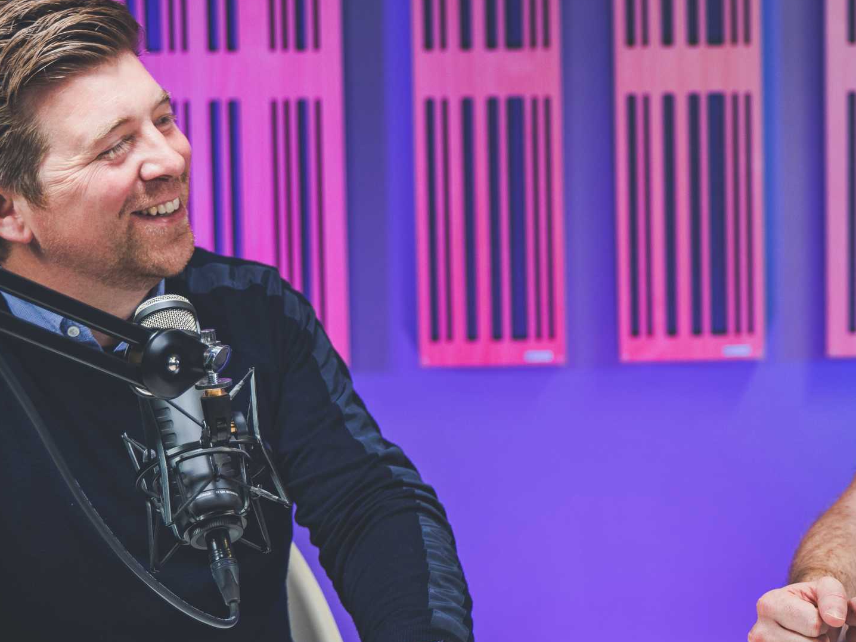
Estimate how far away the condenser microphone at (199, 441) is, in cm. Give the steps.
Edges: (203, 328), (223, 627)
True span parallel to the image plane ≈ 25.4 cm
Span in the image = sqrt((223 - 203)^2 + (627 - 328)^2) = 300 px
Focal length ≈ 1210 px
Depth = focal length * true span / span in the image = 1210 * 25.4 / 300 = 102.4 cm
